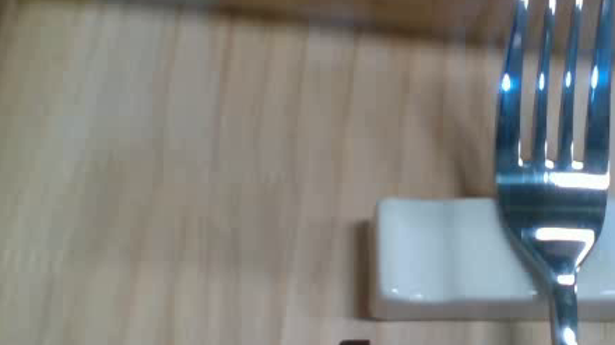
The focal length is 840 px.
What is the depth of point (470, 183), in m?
0.26
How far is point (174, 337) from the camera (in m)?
0.24
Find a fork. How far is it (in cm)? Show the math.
Position in the image: (552, 200)
Opposite edges: (507, 231), (598, 233)
Apparent size = √((598 − 507)² + (233 − 231)²) = 91 px
True size ≈ 2.5 cm
Depth = focal length × true size / apparent size = 840 × 2.5 / 91 = 23.1 cm
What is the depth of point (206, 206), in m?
0.25
